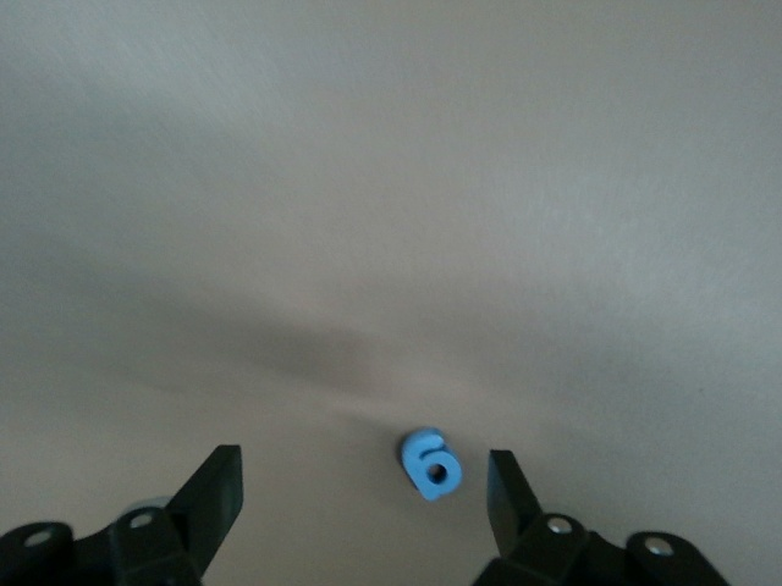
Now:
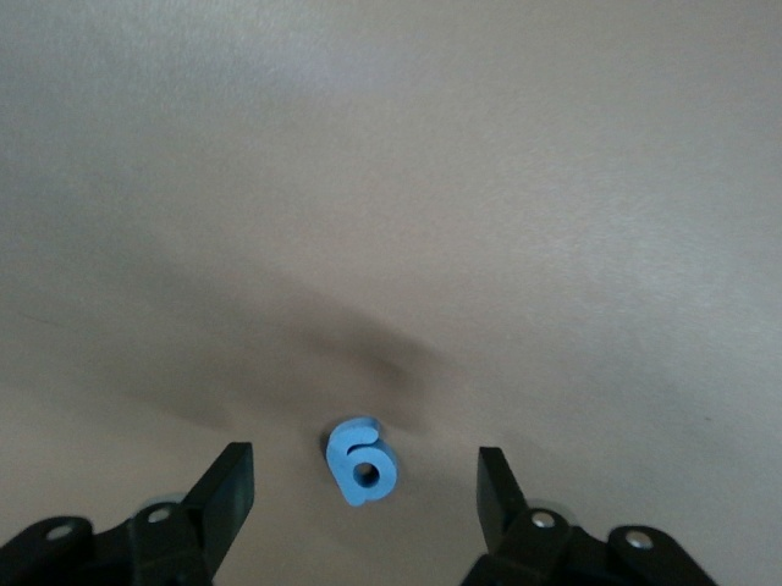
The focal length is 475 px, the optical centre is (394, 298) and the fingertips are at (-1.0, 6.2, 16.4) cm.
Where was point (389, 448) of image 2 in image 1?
[452, 450]
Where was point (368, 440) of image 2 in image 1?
[435, 445]
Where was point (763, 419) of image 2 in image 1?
[744, 384]
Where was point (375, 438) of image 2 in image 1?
[441, 444]
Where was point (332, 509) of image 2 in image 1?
[412, 505]
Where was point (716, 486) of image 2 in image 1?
[717, 443]
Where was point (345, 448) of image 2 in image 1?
[417, 455]
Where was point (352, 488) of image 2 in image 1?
[427, 487]
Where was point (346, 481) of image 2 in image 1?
[422, 481]
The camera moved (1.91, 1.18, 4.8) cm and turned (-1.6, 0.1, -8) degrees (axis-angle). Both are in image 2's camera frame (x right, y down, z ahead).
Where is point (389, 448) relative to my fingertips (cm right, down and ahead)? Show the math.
Match in image 1: (452, 450)
Lens distortion: small
With the camera's turn undone = (452, 450) rotated by (1.6, -0.1, 8) degrees = (430, 442)
Disparity in x = 430 - 389 = 41 px
Pixels from centre = 430 - 394 = 36 px
Depth = (focal length * move right - pixels from centre * move ahead) / disparity = (475 * 1.91 - 36 * 4.8) / 41 = (907.25 - 172.8) / 41 = 734.45 / 41 = 17.9 cm
Right of the camera = (x - centre x) * depth / focal length = (389 - 394) * 17.9 / 475 = -0.2 cm
Down from the camera = (y - centre y) * depth / focal length = (448 - 298) * 17.9 / 475 = 5.7 cm
Offset = (right, down, depth) - fingertips = (-0.2, 5.7, 17.9) - (-1.0, 6.2, 16.4) = (0.8, -0.5, 1.5) cm
Between the fingers? no
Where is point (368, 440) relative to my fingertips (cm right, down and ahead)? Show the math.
Match in image 1: (435, 445)
Lens distortion: small
With the camera's turn undone = (435, 445) rotated by (1.6, -0.1, 8) degrees = (414, 435)
Disparity in x = 414 - 368 = 46 px
Pixels from centre = 414 - 394 = 20 px
Depth = (focal length * move right - pixels from centre * move ahead) / disparity = (475 * 1.91 - 20 * 4.8) / 46 = (907.25 - 96) / 46 = 811.25 / 46 = 17.6 cm
Right of the camera = (x - centre x) * depth / focal length = (368 - 394) * 17.6 / 475 = -1.0 cm
Down from the camera = (y - centre y) * depth / focal length = (440 - 298) * 17.6 / 475 = 5.3 cm
Offset = (right, down, depth) - fingertips = (-1.0, 5.3, 17.6) - (-1.0, 6.2, 16.4) = (0.0, -0.9, 1.2) cm
Between the fingers? maybe
